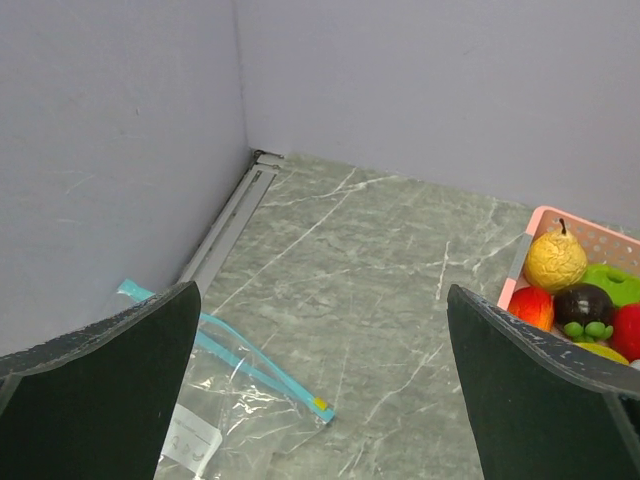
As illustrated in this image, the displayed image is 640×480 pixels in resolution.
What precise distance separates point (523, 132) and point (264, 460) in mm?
522

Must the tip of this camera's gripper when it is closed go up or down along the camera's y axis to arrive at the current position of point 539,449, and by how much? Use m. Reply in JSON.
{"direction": "down", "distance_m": 0.021}

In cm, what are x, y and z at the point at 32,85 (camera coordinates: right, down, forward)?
(-21.1, -11.4, 32.5)

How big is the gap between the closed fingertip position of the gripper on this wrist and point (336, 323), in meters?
0.375

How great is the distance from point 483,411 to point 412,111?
56.4cm

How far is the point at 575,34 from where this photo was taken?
482 millimetres

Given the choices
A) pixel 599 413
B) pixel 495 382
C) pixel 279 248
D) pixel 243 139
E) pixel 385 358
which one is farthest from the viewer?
pixel 243 139

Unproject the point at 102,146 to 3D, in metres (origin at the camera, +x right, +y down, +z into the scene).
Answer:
(-0.201, -0.087, 0.408)

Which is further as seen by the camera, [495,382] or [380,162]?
[380,162]

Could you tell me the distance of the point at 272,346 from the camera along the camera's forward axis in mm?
494

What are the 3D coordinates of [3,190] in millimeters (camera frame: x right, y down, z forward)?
(-230, -36, 322)

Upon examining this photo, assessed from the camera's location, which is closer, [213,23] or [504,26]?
[504,26]

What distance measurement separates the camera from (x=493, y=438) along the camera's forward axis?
0.103 m

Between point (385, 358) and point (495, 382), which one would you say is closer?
point (495, 382)

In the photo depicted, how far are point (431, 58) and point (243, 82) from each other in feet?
0.934

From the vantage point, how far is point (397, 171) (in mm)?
697

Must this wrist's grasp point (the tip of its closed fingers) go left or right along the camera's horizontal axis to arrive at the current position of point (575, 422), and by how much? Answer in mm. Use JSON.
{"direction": "right", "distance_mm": 40}

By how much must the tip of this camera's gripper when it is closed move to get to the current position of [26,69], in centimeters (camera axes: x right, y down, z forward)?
(-21.2, -14.1, 16.9)

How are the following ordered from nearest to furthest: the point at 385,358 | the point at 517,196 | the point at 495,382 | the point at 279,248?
the point at 495,382, the point at 385,358, the point at 279,248, the point at 517,196

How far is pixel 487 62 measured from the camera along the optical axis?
21.10 inches

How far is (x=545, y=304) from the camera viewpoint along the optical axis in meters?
0.473

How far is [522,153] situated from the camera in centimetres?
60.7

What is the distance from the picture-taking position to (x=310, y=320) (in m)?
0.517

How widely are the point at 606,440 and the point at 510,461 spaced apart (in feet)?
0.127

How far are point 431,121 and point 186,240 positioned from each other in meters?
0.384

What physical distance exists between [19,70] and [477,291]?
51.5 cm

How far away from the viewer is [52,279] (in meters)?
0.384
